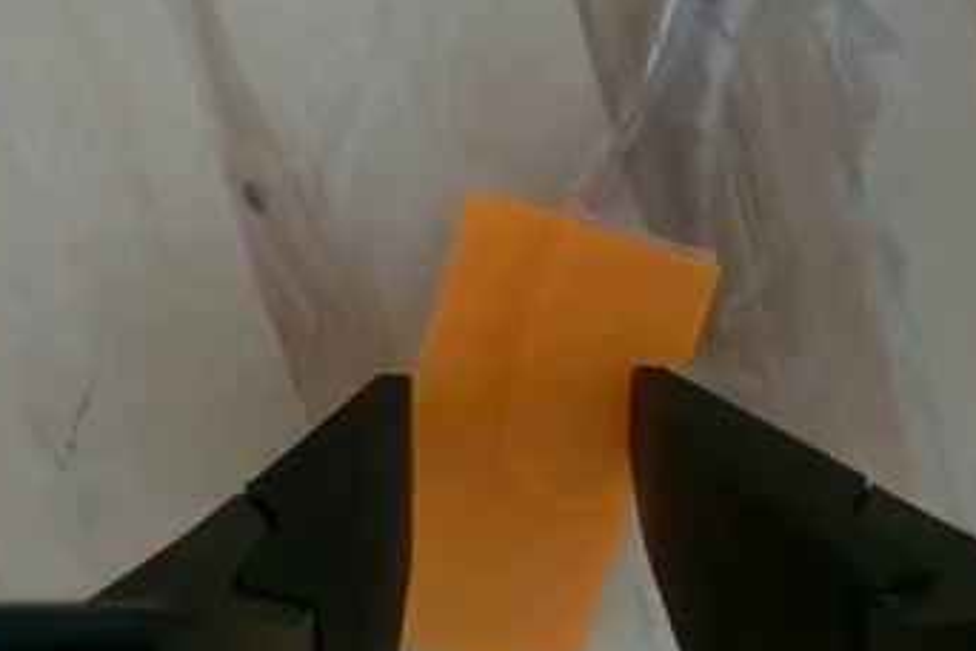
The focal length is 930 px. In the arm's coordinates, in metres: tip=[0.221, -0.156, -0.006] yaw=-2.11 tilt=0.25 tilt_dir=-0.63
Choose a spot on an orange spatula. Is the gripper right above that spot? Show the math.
Orange spatula: at (549, 432)
Where the gripper would land: (510, 395)
Gap right in the image: about 0.005 m
Gap up in the image: about -0.004 m
Image right, in the arm's axes = (cos(yaw), sin(yaw)) = (cos(-2.11), sin(-2.11)) = (-0.513, -0.858)
Image up, in the arm's axes = (-sin(yaw), cos(yaw)) = (0.858, -0.513)
Move = gap right * image right + gap up * image up = 0.005 * (-0.513, -0.858) + (-0.004) * (0.858, -0.513) = (-0.006, -0.002) m
New position = tip + move = (0.221, -0.156) + (-0.006, -0.002) = (0.215, -0.158) m
Distance to move = sqrt((-0.006)^2 + (-0.002)^2) = 0.006 m
Lined up (within 0.02 m)? 0.006 < 0.02, so yes
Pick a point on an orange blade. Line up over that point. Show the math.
Orange blade: at (563, 318)
Where the gripper would land: (510, 395)
Gap right in the image: about 0.007 m
Gap up in the image: about 0.010 m
Image right, in the arm's axes = (cos(yaw), sin(yaw)) = (cos(-2.11), sin(-2.11)) = (-0.513, -0.858)
Image up, in the arm's axes = (-sin(yaw), cos(yaw)) = (0.858, -0.513)
Move = gap right * image right + gap up * image up = 0.007 * (-0.513, -0.858) + 0.010 * (0.858, -0.513) = (0.005, -0.011) m
New position = tip + move = (0.221, -0.156) + (0.005, -0.011) = (0.226, -0.167) m
Distance to move = sqrt(0.005^2 + (-0.011)^2) = 0.012 m
Lined up already (within 0.02 m)? 0.012 < 0.02, so yes
